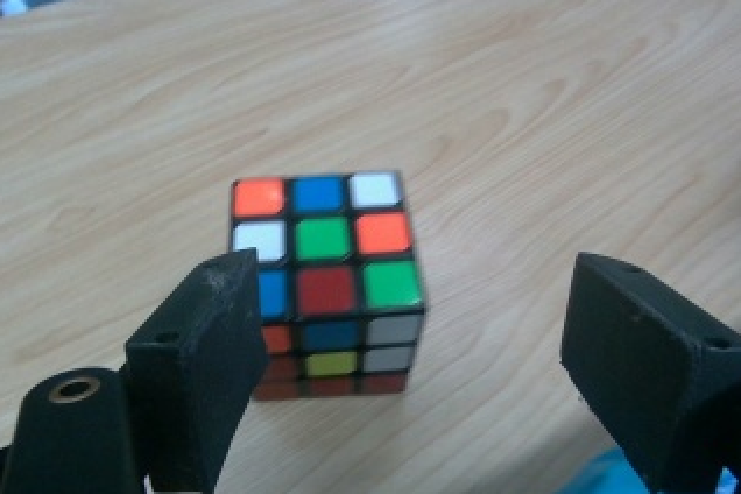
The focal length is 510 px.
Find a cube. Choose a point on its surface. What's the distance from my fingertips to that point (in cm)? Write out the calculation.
Where the fingertips would meet: at (411, 304), depth ≈ 11.4 cm
Cube: at (327, 271), depth ≈ 14.6 cm
Forward = object depth - fingertip depth = 14.6 - 11.4 = 3.2 cm
Right of the fingertips ≈ -2.1 cm
Down from the fingertips ≈ -0.7 cm
Total distance = √(forward² + right² + down²) = √(3.2² + (-2.1)² + (-0.7)²) = 3.9 cm
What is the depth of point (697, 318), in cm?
7.5
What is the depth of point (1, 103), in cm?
27.2
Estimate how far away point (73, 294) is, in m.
0.20
